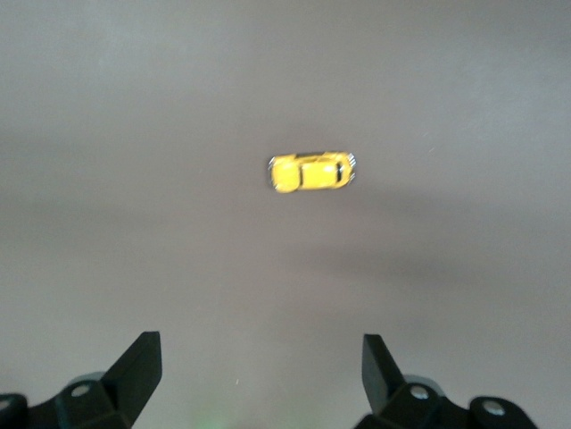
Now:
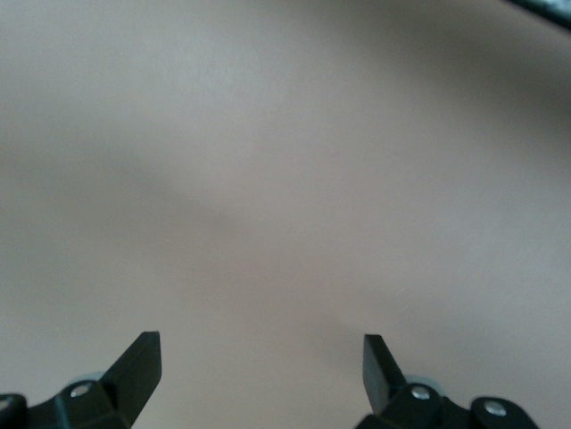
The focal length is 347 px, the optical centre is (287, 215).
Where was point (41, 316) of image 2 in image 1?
[112, 287]
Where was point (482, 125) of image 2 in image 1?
out of view
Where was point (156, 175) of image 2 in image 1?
[167, 112]
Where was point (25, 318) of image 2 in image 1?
[98, 295]
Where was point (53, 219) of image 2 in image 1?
[83, 194]
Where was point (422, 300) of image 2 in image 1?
[447, 135]
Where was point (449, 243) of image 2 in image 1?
[457, 74]
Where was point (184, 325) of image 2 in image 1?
[247, 241]
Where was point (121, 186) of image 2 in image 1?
[136, 136]
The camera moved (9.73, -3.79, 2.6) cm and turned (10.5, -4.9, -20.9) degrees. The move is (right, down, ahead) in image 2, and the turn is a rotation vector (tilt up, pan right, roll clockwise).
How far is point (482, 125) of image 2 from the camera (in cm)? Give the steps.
Match in image 1: out of view, so can't triangulate
Depth by eye ≈ 39.0 cm
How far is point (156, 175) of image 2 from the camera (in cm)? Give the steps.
Match in image 1: (167, 112)
Lens distortion: small
With the camera's turn undone = (167, 112) rotated by (-10.5, 4.9, 20.9) degrees = (234, 150)
Shift in x = 234 - 156 = 78 px
Pixels from centre = 234 - 287 = -53 px
Depth = (focal length × move right - pixels from centre × move ahead) / shift = (347 × 9.73 - (-53) × 2.6) / 78 = (3376.31 - (-137.8)) / 78 = 3514.11 / 78 = 45.1 cm
